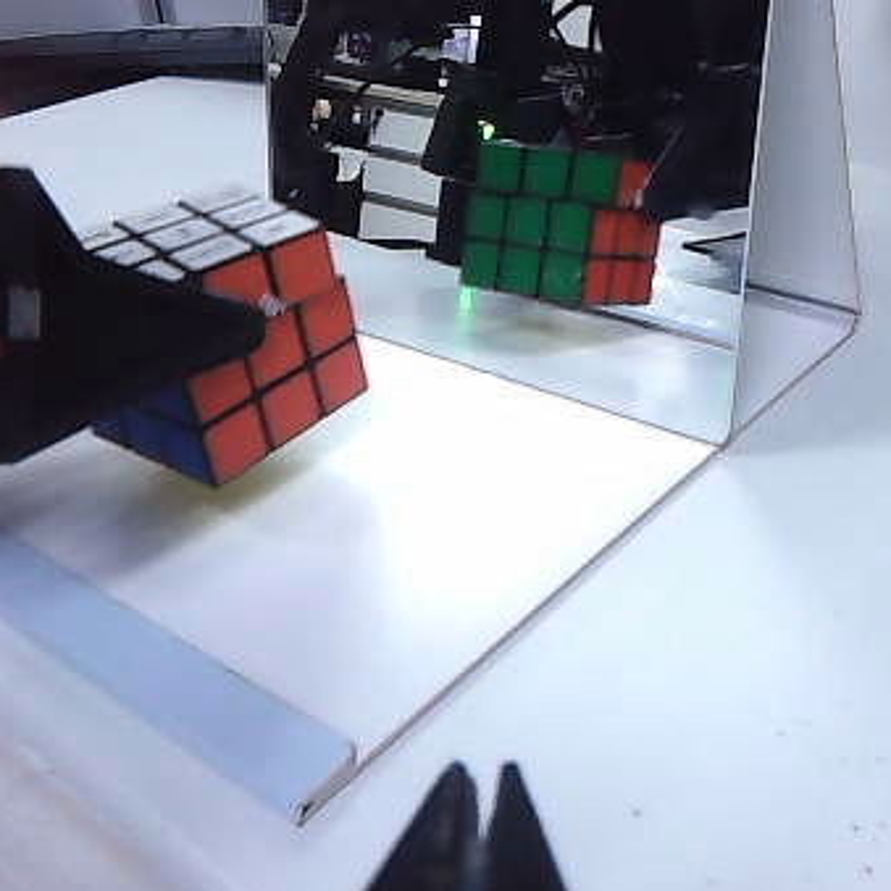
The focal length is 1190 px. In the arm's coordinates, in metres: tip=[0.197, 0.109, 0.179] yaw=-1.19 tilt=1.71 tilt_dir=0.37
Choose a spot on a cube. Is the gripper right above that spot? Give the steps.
Cube: pixel (248, 353)
Where the gripper would land: below the image
Error right in the image ≈ -0.080 m
Error up in the image ≈ 0.191 m
Image right, in the arm's axes = (cos(yaw), sin(yaw)) = (cos(-1.19), sin(-1.19)) = (0.372, -0.928)
Image up, in the arm's axes = (-sin(yaw), cos(yaw)) = (0.928, 0.372)
Move = error right × image right + error up × image up = -0.080 × (0.372, -0.928) + 0.191 × (0.928, 0.372) = (0.147, 0.145) m
New position = tip + move = (0.197, 0.109) + (0.147, 0.145) = (0.344, 0.254) m
Length of the move = √(0.147² + 0.145²) = 0.206 m
Lined up (within 0.02 m)? 0.206 ≥ 0.02, so no
